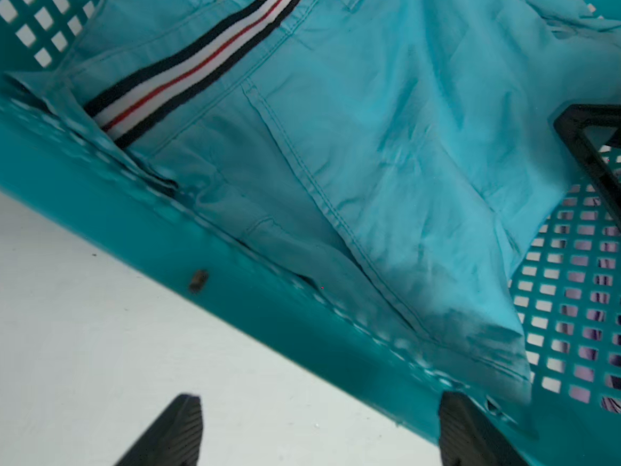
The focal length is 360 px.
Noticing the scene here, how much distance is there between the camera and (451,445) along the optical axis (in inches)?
3.61

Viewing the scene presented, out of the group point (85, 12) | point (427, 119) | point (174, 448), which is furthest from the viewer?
point (427, 119)

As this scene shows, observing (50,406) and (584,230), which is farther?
(584,230)

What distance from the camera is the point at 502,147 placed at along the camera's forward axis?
212 mm

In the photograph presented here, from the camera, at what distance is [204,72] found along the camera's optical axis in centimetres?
18.1

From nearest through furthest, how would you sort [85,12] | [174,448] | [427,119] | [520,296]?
[174,448], [85,12], [427,119], [520,296]

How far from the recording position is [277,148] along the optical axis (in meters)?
0.192

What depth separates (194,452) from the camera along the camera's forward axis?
0.315 feet

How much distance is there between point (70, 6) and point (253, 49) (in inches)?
3.29

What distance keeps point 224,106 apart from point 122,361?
12.9 cm

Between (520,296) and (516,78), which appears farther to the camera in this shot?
(520,296)

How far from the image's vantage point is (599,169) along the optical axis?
0.181 meters

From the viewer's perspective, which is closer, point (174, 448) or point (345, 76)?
point (174, 448)

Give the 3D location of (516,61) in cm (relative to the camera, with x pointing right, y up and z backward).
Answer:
(12.4, 9.7, -20.5)

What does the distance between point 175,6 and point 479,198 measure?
0.633 ft

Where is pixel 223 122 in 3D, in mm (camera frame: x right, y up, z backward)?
(-45, 55, -186)

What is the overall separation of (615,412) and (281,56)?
0.797 feet

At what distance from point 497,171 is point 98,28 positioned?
22.8 cm

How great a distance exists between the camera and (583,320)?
0.203 m

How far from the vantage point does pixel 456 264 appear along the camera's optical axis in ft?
0.661

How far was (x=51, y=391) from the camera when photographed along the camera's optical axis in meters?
0.173

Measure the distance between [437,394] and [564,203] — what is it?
173mm

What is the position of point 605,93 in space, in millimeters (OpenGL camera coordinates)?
(181, 80, -207)
